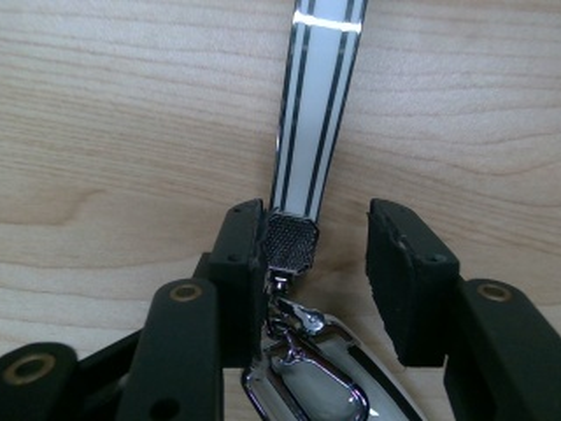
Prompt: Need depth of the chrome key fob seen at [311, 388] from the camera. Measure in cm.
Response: 11.0 centimeters

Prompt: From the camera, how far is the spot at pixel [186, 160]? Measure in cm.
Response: 11.5 centimeters

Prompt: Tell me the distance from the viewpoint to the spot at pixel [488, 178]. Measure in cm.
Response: 11.2 centimeters

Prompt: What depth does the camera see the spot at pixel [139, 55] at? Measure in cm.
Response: 11.0 centimeters

